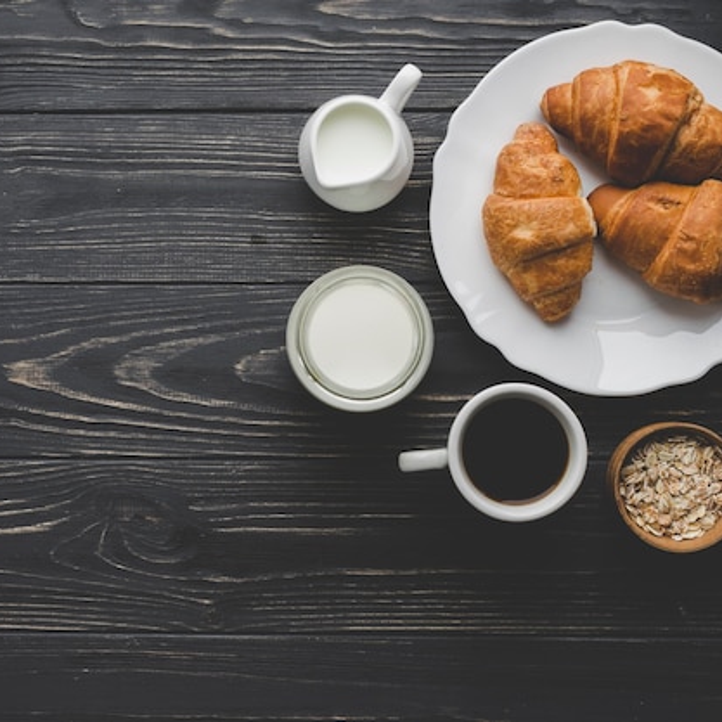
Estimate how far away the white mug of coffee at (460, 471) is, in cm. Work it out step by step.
Edge pixels: (398, 456), (588, 456)
Actual span ≈ 19.0 cm
Span in the image = 588 - 398 = 190 px
Focal length ≈ 1050 px
Distance = focal length * actual span / span in the image = 1050 * 19.0 / 190 = 105.0 cm
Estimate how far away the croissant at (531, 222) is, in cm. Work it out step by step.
Edge pixels: (508, 141), (570, 314)
Actual span ≈ 18.4 cm
Span in the image = sqrt((570 - 508)^2 + (314 - 141)^2) = 184 px
Distance = focal length * actual span / span in the image = 1050 * 18.4 / 184 = 105.0 cm
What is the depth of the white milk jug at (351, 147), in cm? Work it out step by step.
Edge pixels: (415, 65), (326, 203)
Actual span ≈ 16.7 cm
Span in the image = sqrt((415 - 326)^2 + (203 - 65)^2) = 164 px
Distance = focal length * actual span / span in the image = 1050 * 16.7 / 164 = 106.9 cm
